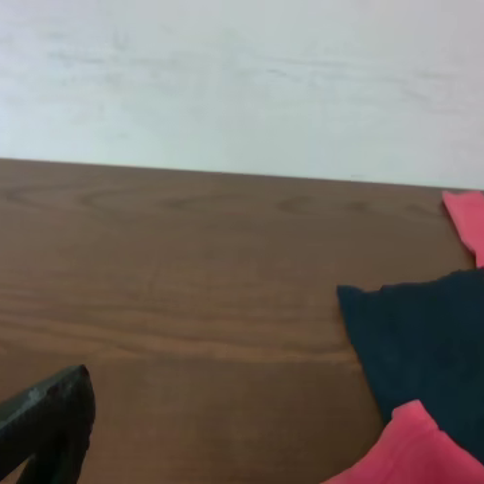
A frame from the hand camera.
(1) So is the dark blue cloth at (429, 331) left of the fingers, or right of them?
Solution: Right.
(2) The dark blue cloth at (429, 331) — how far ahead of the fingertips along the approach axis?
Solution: 222 millimeters.
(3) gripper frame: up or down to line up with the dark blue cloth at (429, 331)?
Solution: Down.
